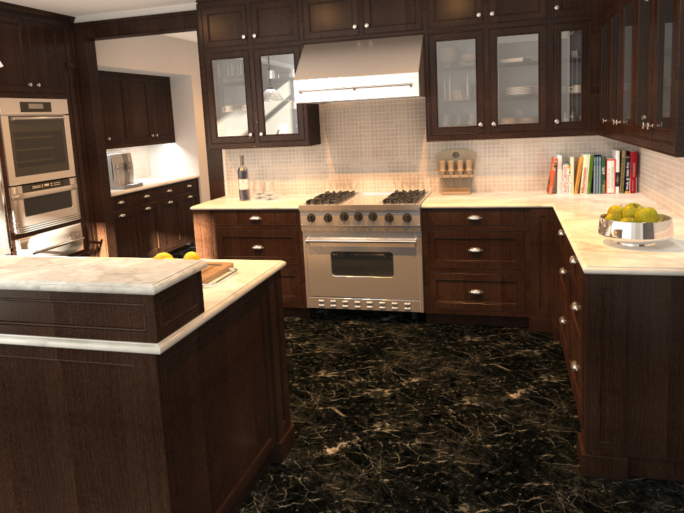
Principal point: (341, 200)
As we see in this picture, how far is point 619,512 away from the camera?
226 cm

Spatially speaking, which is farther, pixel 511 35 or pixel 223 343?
pixel 511 35

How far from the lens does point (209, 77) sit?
15.9ft

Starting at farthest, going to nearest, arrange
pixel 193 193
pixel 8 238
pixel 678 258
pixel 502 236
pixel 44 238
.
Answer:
pixel 193 193
pixel 44 238
pixel 8 238
pixel 502 236
pixel 678 258

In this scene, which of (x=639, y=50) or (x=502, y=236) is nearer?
(x=639, y=50)

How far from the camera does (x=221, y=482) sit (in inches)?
86.5

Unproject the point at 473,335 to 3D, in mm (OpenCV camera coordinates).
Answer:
(920, 941, 4115)

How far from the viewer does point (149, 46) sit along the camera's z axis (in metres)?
6.53

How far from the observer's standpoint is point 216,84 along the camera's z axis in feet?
15.9

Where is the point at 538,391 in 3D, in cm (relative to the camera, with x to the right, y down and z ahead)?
(109, 105, 326)

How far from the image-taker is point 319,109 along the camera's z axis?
496 centimetres

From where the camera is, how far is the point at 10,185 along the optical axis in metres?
4.73

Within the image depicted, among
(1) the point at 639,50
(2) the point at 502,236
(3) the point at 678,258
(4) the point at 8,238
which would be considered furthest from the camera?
(4) the point at 8,238

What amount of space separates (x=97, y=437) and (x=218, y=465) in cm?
49

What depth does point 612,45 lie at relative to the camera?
3.58m

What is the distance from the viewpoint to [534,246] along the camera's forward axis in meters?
4.06

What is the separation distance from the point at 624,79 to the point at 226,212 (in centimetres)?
294

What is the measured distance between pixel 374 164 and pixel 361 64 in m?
0.93

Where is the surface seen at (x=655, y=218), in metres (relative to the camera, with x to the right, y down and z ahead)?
(1.37, 0.08, 2.58)

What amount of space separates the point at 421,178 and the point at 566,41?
4.85ft

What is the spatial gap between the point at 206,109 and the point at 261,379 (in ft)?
9.55

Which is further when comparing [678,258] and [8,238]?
[8,238]

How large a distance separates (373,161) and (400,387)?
6.77 ft
